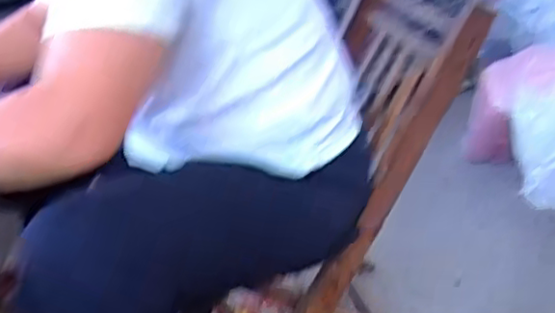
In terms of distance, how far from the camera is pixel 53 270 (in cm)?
72.7

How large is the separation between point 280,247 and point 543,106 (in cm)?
69.1

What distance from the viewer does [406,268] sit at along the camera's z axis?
4.648 ft

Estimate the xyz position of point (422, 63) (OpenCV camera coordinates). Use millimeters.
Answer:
(216, -139, 1010)

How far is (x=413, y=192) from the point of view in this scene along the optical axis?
163.3 centimetres

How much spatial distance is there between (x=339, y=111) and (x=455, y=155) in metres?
0.743

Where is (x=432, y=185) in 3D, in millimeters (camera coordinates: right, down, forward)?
(371, 69, 1635)

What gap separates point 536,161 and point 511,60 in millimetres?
294

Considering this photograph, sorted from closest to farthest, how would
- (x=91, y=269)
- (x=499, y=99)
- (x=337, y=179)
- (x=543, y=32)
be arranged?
(x=91, y=269), (x=337, y=179), (x=499, y=99), (x=543, y=32)

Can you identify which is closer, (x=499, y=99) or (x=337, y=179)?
(x=337, y=179)

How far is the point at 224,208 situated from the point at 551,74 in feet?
2.825

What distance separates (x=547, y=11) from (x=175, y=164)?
3.905 feet

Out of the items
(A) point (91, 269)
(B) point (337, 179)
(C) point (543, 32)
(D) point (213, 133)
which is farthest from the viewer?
(C) point (543, 32)

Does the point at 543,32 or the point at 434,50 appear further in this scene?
the point at 543,32

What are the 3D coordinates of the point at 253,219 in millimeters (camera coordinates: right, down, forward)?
(-34, 91, 1006)

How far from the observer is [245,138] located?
880 mm

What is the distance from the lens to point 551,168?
1323 millimetres

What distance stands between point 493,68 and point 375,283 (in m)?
0.564

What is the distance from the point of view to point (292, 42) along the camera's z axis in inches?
35.28

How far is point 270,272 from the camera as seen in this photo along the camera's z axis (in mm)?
1088

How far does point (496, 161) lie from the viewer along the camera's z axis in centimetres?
162.6

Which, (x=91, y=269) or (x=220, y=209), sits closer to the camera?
(x=91, y=269)

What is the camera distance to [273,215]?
3.305 feet
